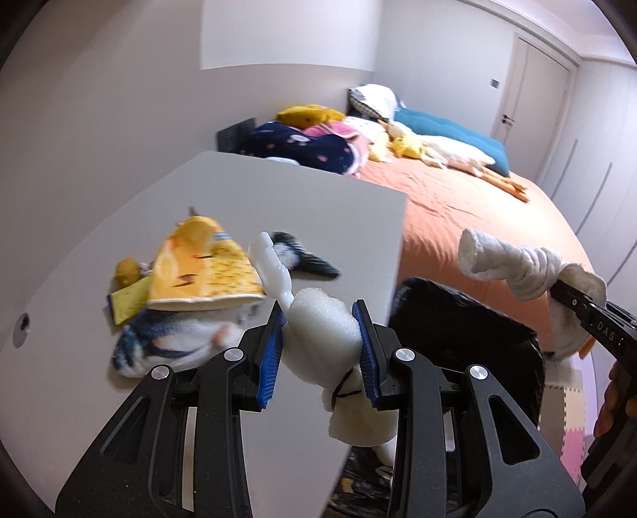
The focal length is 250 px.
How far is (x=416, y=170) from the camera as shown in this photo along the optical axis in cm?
123.2

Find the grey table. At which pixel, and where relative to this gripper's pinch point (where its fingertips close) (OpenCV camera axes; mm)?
[279, 199], offset (-68, -123, 263)

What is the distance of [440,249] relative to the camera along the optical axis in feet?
2.70

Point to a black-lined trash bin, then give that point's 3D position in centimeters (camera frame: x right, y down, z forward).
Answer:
[470, 319], at (26.1, 11.5, 36.1)

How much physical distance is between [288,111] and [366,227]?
2.038 ft

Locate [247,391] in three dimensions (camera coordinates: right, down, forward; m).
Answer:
(-0.023, 0.043, 0.065)

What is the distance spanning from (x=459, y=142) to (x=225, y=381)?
1.84 meters

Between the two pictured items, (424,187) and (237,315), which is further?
(424,187)

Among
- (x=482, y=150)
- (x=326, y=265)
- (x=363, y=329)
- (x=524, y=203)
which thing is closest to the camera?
(x=363, y=329)

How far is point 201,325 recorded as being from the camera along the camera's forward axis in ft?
0.58

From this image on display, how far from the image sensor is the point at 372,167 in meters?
1.17

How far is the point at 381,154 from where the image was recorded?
1.28m

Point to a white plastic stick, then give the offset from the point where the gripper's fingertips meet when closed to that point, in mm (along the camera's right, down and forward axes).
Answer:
(271,263), offset (-27, -29, 2)

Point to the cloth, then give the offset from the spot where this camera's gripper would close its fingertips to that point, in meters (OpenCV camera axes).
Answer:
[514,263], offset (0.161, -0.027, 0.027)

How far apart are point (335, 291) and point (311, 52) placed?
1.08 m

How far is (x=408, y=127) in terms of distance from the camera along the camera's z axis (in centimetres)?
157.9

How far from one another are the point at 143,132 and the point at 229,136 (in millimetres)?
280

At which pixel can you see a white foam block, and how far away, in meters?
(323, 335), 0.099 meters

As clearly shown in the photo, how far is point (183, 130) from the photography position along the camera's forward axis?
0.44 metres

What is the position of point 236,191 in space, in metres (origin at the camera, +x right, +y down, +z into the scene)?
(-0.149, -0.110, 0.406)

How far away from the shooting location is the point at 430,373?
6.6 centimetres

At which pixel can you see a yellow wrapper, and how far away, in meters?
(127,299), 0.199 meters

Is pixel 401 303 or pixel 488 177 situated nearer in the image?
pixel 401 303
